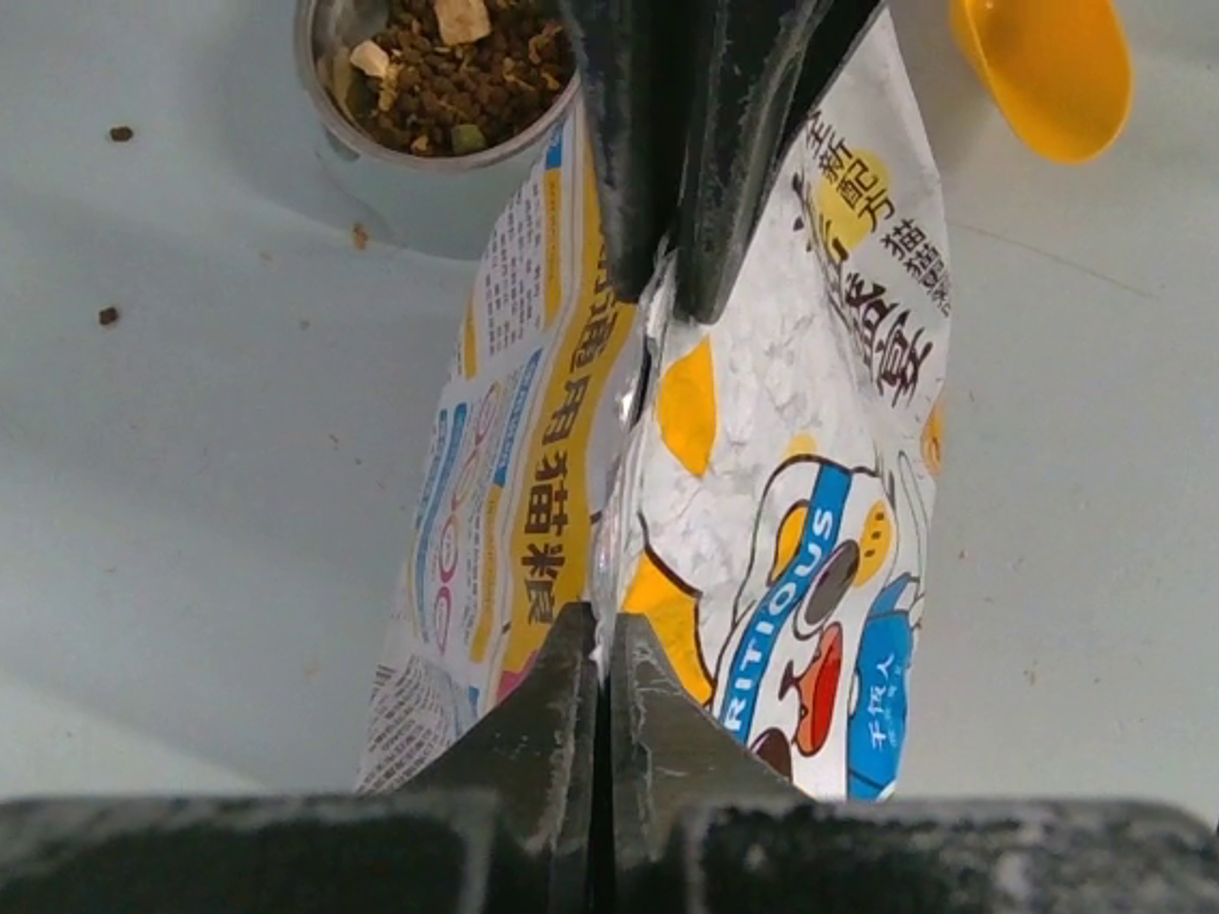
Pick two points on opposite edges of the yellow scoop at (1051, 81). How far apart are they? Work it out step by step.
Actual size ≈ 5.8 cm
Edges: (983, 81), (1131, 81)
Apparent size = 1131 - 983 = 148 px
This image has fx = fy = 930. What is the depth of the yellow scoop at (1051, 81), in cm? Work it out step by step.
Distance = focal length · actual size / apparent size = 930 · 5.8 / 148 = 36.4 cm
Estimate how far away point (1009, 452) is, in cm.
40.5
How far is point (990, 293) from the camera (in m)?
0.41
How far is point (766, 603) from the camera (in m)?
0.20
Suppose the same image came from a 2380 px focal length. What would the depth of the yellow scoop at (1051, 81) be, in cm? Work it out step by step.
Distance = focal length · actual size / apparent size = 2380 · 5.8 / 148 = 93.3 cm
